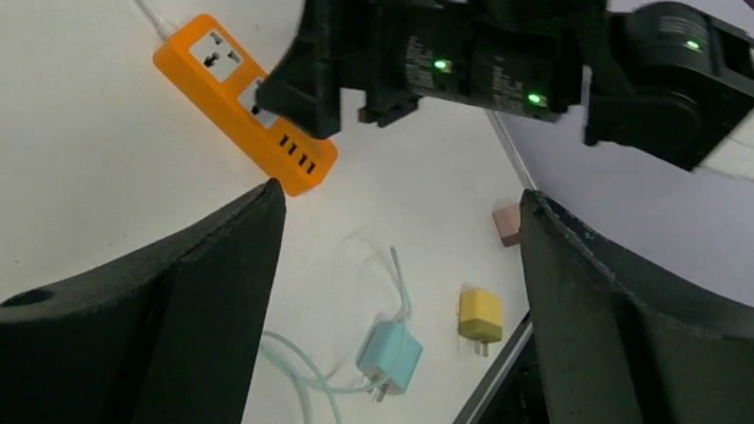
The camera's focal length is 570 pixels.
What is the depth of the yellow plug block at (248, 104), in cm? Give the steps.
True span: about 15.6 cm
Opposite edges: (176, 33), (322, 178)
Apparent span = sqrt((322 - 176)^2 + (178 - 33)^2) = 206 px
Distance from the camera = focal length * true span / apparent span = 570 * 15.6 / 206 = 43.2 cm
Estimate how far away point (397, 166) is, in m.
0.582
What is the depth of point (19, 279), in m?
0.314
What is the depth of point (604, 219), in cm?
79.2
